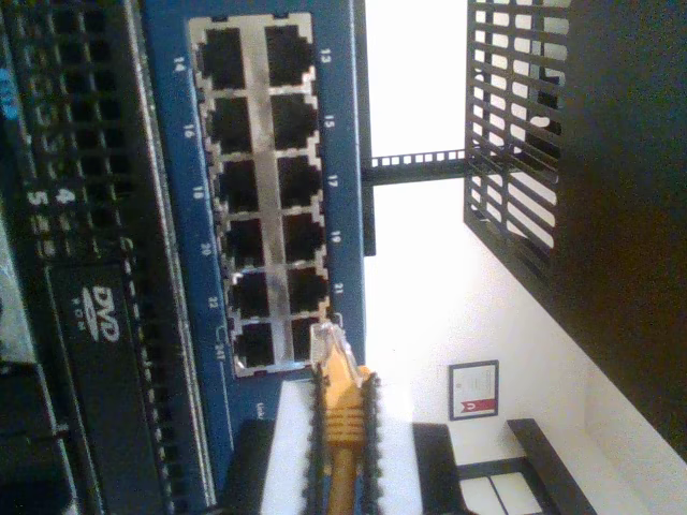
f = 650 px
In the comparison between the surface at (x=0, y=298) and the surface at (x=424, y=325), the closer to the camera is the surface at (x=0, y=298).
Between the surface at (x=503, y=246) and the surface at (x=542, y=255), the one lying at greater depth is the surface at (x=503, y=246).
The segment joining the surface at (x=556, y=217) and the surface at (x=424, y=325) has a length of 111 inches.
